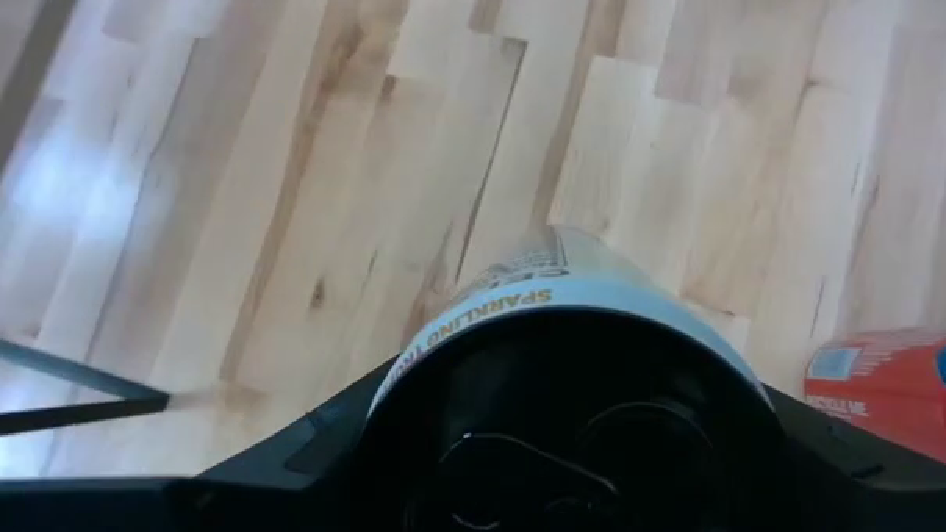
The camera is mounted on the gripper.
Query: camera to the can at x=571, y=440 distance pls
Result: 6.9 cm.
